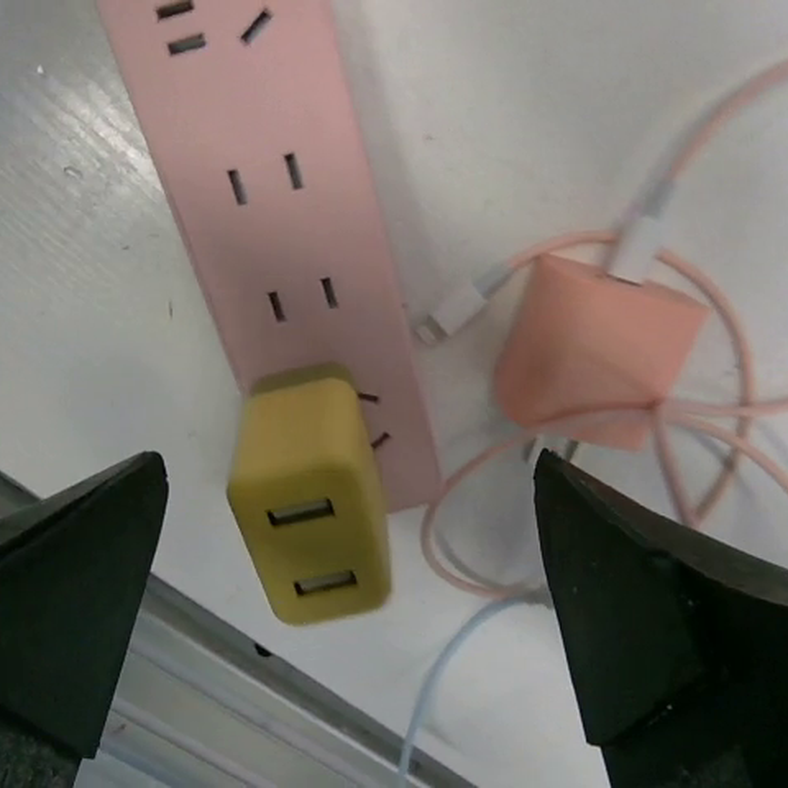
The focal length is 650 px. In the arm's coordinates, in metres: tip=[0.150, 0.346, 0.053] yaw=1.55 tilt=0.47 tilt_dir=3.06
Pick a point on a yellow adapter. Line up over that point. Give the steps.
Yellow adapter: pixel (307, 499)
Spot straight below the gripper: (346, 470)
Offset right in the image ≈ -0.006 m
Offset up in the image ≈ 0.011 m, ignoring height (the point only appears below the landing spot because of the viewpoint)
Image right, in the arm's axes = (cos(yaw), sin(yaw)) = (cos(1.55), sin(1.55)) = (0.021, 1.000)
Image up, in the arm's axes = (-sin(yaw), cos(yaw)) = (-1.000, 0.021)
Move = offset right * image right + offset up * image up = -0.006 * (0.021, 1.000) + 0.011 * (-1.000, 0.021) = (-0.011, -0.006) m
New position = tip + move = (0.150, 0.346) + (-0.011, -0.006) = (0.139, 0.340) m
Length of the move = sqrt((-0.011)^2 + (-0.006)^2) = 0.013 m
Already lined up (within 0.02 m)? 0.013 < 0.02, so yes
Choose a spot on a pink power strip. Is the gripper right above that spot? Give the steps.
Pink power strip: pixel (237, 89)
Spot straight below the gripper: (346, 470)
Offset right in the image ≈ -0.021 m
Offset up in the image ≈ 0.081 m
Image right, in the arm's axes = (cos(yaw), sin(yaw)) = (cos(1.55), sin(1.55)) = (0.021, 1.000)
Image up, in the arm's axes = (-sin(yaw), cos(yaw)) = (-1.000, 0.021)
Move = offset right * image right + offset up * image up = -0.021 * (0.021, 1.000) + 0.081 * (-1.000, 0.021) = (-0.081, -0.019) m
New position = tip + move = (0.150, 0.346) + (-0.081, -0.019) = (0.069, 0.327) m
Length of the move = sqrt((-0.081)^2 + (-0.019)^2) = 0.083 m
Lined up (within 0.02 m)? 0.083 >= 0.02, so no
